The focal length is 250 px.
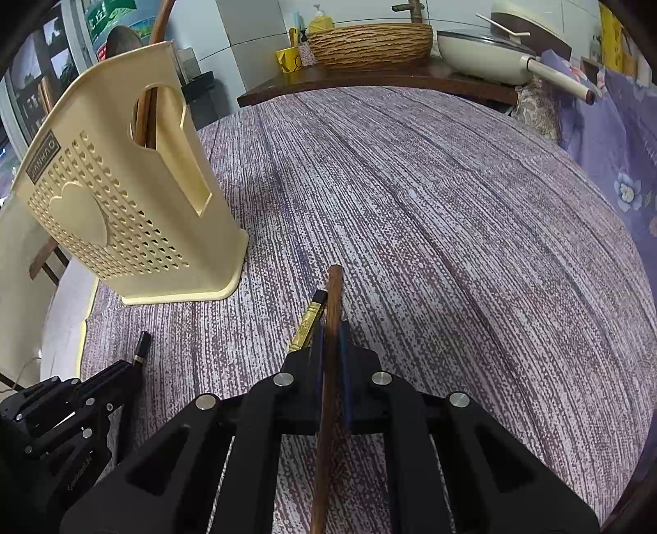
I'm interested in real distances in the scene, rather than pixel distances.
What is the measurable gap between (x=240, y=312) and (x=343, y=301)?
6.4 centimetres

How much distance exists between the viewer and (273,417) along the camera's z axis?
0.061 metres

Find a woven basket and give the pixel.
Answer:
(369, 41)

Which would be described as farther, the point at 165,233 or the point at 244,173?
the point at 244,173

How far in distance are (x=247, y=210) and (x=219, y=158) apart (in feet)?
0.512

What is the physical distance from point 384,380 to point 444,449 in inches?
1.23

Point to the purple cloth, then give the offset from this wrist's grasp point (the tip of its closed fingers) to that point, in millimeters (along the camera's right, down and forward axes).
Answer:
[451, 206], offset (92, -82, 43)

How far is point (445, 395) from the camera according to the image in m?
0.100

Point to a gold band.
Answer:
(309, 320)

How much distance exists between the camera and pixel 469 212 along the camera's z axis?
166 mm

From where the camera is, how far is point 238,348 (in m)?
0.134

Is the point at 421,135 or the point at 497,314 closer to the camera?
the point at 497,314

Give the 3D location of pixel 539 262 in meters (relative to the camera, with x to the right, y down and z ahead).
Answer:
(0.143, -0.002, 0.128)

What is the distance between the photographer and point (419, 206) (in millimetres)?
177

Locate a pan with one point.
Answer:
(493, 58)

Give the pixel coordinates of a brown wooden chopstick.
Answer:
(333,296)

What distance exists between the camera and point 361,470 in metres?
0.086

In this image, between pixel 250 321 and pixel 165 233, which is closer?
pixel 165 233

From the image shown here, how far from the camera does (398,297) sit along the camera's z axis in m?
0.137

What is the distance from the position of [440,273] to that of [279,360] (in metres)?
0.104

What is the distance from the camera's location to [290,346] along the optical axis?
126 mm

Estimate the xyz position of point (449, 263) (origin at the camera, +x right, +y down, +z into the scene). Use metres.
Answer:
(0.074, -0.001, 0.143)
